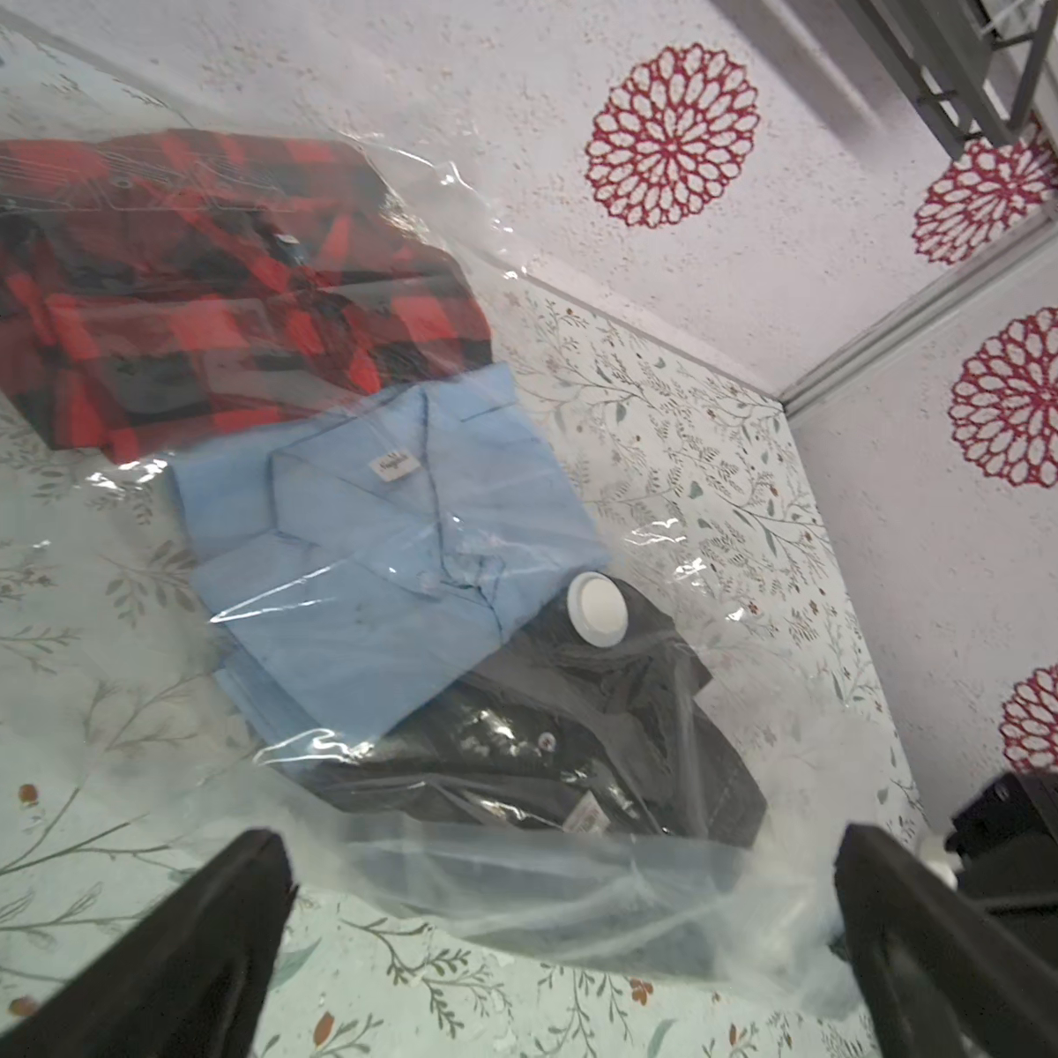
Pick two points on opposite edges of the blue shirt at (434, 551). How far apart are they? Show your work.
Real span ≈ 26.5 cm
Opposite edges: (212, 610), (585, 511)
Apparent span = √((585 − 212)² + (610 − 511)²) = 386 px
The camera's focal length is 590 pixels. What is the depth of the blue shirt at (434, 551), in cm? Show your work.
Depth = focal length × real span ÷ apparent span = 590 × 26.5 ÷ 386 = 40.5 cm
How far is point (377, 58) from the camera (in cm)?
45.0
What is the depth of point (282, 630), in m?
0.317
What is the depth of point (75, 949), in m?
0.232
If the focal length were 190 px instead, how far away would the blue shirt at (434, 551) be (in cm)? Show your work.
Depth = focal length × real span ÷ apparent span = 190 × 26.5 ÷ 386 = 13.0 cm
